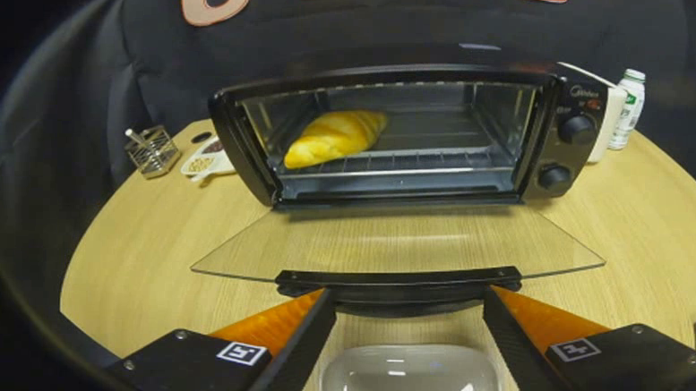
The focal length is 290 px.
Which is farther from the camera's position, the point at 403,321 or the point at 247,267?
the point at 247,267

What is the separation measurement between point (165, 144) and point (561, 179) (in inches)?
29.26

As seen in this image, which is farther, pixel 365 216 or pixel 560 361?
pixel 365 216

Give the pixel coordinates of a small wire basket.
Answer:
[152,150]

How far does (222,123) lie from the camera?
0.880 ft

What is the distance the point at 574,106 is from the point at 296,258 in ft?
1.026

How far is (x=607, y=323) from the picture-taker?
154mm

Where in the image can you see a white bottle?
[627, 108]

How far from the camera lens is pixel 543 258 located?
0.233 meters

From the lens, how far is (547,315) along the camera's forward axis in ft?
0.300

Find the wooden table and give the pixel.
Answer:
[661, 237]

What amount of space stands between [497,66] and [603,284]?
25.0 centimetres

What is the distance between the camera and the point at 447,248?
10.77 inches

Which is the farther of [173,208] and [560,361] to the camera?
[173,208]

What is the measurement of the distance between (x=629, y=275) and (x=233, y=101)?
43.9cm

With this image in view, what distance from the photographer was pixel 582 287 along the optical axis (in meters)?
0.193

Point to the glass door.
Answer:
(397, 242)

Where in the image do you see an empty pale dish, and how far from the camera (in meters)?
[410,389], 0.169 meters

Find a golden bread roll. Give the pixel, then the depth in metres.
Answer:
[334,137], 0.293 metres

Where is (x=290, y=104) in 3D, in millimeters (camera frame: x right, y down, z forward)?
(-78, -133, 358)

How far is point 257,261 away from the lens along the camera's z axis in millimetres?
311

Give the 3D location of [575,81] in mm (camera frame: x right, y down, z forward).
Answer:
(169, -104, 159)

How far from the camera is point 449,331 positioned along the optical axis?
0.205 metres
